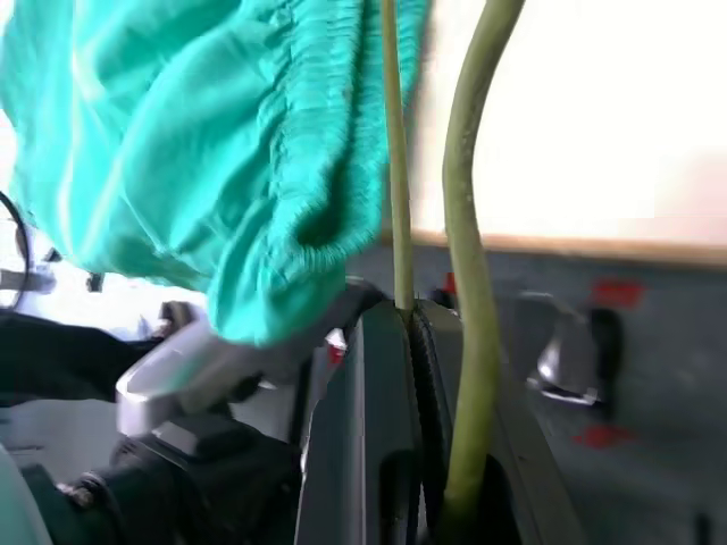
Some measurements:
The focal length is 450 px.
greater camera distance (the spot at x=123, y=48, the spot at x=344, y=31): the spot at x=123, y=48
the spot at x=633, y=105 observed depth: 10.5 centimeters
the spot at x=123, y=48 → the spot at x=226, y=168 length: 6.4 centimeters
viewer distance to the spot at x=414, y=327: 8.3 centimeters
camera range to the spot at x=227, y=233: 14.7 centimeters
